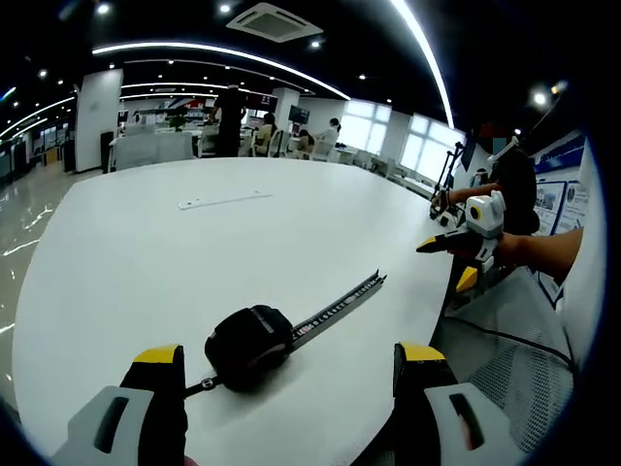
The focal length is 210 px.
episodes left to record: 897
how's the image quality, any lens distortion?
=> It has strong fisheye distortion with dark, vignetted corners.
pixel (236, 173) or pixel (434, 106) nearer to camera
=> Pixel (236, 173).
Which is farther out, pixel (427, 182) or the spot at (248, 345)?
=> Pixel (427, 182).
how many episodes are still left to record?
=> There are 897 episodes left to record.
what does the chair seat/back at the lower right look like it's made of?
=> It looks like a grey mesh material.
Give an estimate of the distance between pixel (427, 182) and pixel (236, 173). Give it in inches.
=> 214.2 inches.
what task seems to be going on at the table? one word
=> Measuring
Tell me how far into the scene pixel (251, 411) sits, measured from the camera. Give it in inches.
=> 6.0 inches.
